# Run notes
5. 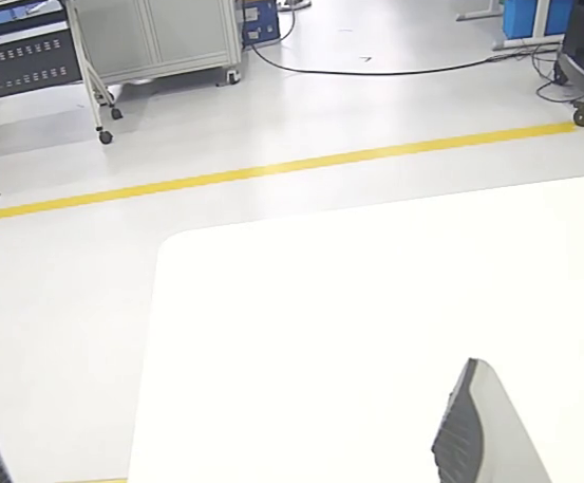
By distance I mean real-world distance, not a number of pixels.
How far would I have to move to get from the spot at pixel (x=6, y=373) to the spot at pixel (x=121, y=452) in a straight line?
It's about 45.3 centimetres.

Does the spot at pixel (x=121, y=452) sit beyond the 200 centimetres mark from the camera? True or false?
false

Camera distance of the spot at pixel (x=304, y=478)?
The depth is 29.0 centimetres.

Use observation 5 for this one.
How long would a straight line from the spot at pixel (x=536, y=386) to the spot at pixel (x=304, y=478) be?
That's roughly 16.3 centimetres.

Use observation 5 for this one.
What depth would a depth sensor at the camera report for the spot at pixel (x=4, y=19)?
It's roughly 237.3 centimetres from the lens.

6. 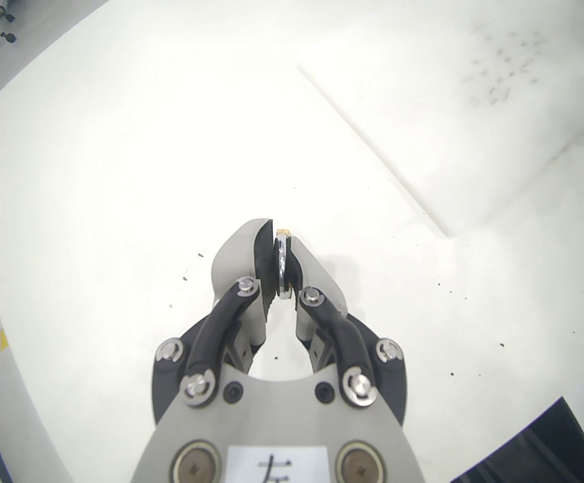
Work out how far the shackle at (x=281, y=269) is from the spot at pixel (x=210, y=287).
Best guess: 9.2 centimetres.

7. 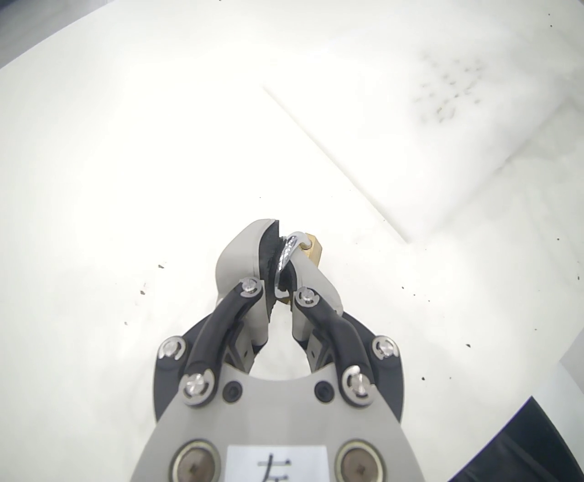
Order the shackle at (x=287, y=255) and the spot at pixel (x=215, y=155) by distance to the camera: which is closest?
The shackle at (x=287, y=255) sits closer.

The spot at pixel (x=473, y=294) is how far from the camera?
16.5 centimetres, roughly.

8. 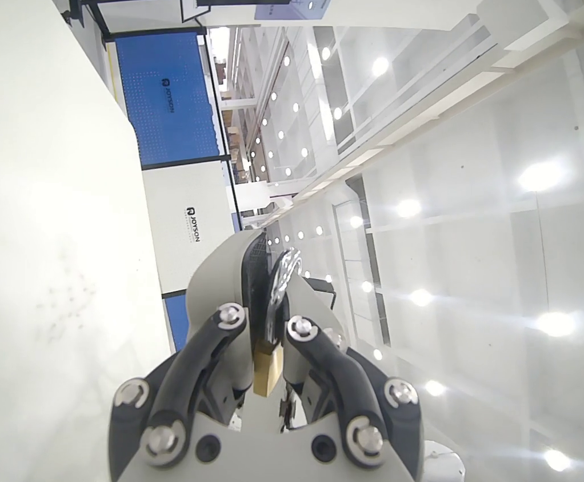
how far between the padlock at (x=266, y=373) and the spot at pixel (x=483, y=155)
It's about 503.7 centimetres.

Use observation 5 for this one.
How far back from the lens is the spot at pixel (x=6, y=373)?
The spot at pixel (x=6, y=373) sits about 121.2 centimetres away.

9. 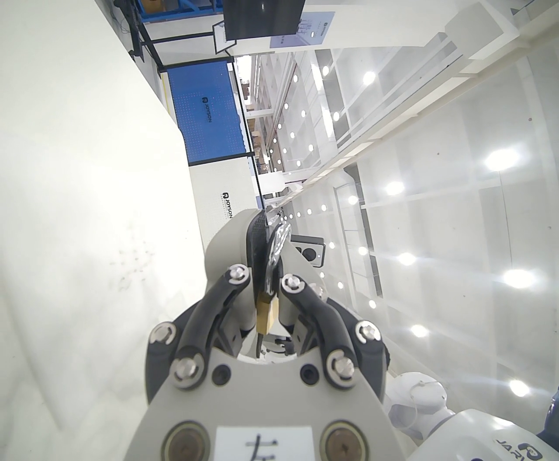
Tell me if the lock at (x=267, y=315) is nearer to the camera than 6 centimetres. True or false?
false

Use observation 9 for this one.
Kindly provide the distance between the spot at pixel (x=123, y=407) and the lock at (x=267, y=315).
About 19.4 centimetres apart.

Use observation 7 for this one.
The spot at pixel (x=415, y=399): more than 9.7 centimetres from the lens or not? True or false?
true

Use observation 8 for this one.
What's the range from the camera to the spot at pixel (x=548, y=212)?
364.7 centimetres from the camera.

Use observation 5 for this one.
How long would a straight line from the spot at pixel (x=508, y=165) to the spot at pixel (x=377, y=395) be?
The distance is about 185.4 centimetres.

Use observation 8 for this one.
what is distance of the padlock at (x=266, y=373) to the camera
About 11.4 centimetres.

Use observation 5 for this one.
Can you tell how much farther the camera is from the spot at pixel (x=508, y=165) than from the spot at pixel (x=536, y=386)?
The gap is 167.1 centimetres.

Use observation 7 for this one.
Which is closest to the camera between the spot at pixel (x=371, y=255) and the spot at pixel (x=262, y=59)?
That would be the spot at pixel (x=371, y=255).

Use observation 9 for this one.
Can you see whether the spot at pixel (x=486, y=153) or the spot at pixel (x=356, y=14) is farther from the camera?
The spot at pixel (x=486, y=153), it's more distant.

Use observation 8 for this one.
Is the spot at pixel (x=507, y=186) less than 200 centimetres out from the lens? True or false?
false

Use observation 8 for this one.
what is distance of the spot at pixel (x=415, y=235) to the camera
501.8 centimetres, roughly.

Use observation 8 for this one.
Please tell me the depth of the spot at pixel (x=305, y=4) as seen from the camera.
Around 288.9 centimetres.

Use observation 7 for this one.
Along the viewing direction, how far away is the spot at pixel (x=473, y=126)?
19.2 centimetres, roughly.

